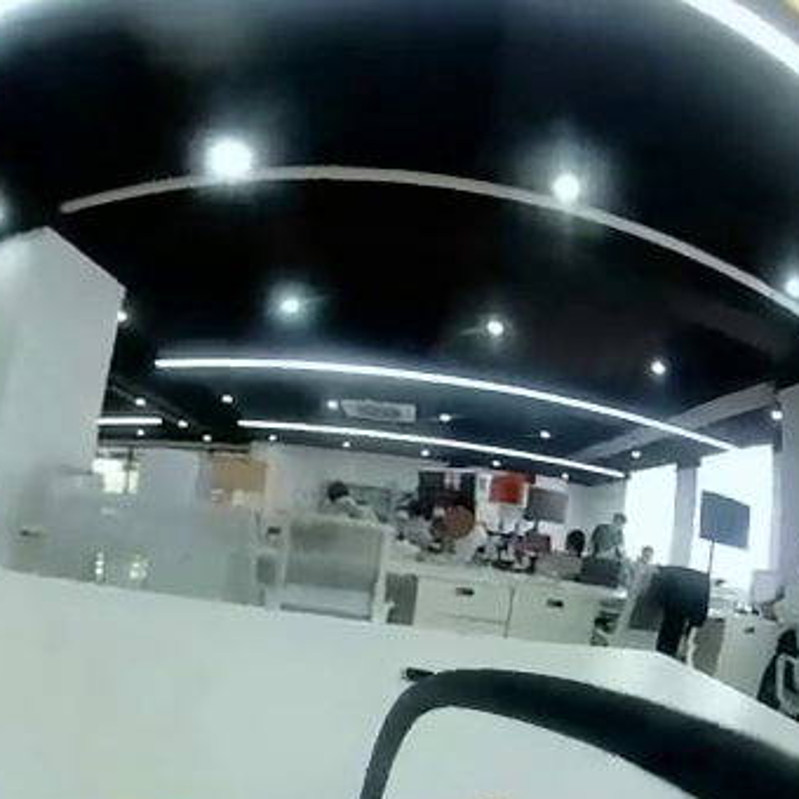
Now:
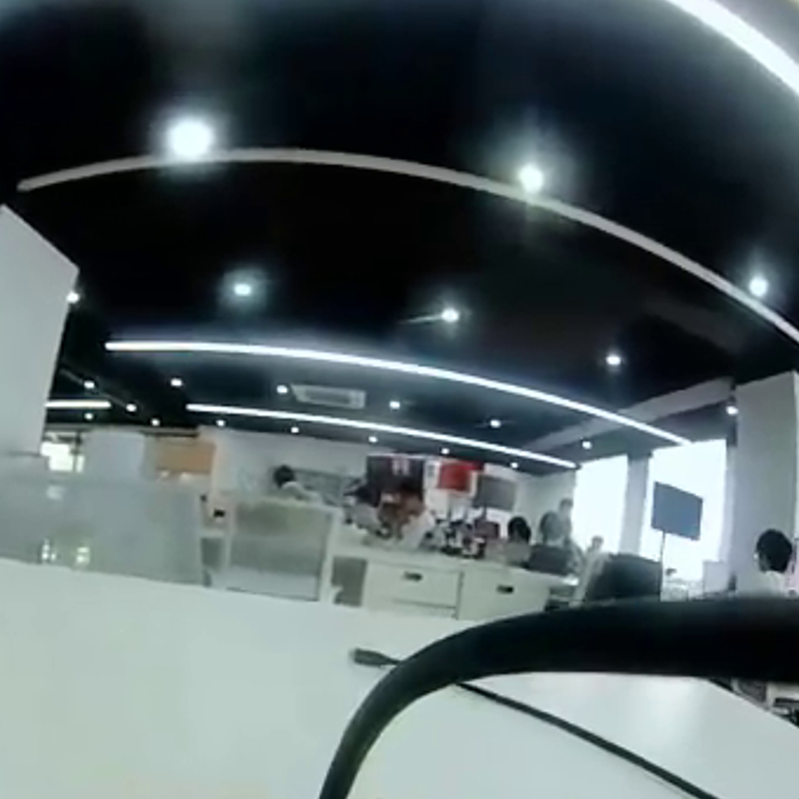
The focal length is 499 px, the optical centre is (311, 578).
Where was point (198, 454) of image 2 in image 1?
[251, 471]
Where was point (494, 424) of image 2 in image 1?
[543, 435]
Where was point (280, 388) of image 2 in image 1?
[330, 404]
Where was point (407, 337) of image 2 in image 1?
[453, 350]
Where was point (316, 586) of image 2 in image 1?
[368, 603]
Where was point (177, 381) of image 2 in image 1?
[228, 398]
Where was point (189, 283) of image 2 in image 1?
[235, 301]
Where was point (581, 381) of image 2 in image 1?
[627, 390]
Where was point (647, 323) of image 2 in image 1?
[689, 329]
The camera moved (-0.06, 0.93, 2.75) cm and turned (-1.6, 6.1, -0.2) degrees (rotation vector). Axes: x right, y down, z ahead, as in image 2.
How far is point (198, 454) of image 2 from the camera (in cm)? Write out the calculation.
In image 1: (251, 471)
Lens distortion: small
Without the rotation = (251, 471) rotated by (1.6, -6.1, 0.2) degrees = (196, 454)
Shift in x = 196 − 198 = -2 px, too small to triangulate
Depth by eye ≈ 272.8 cm
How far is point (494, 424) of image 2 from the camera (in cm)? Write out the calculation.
In image 1: (543, 435)
Lens distortion: too large to triangulate
Depth by eye ≈ 515.2 cm
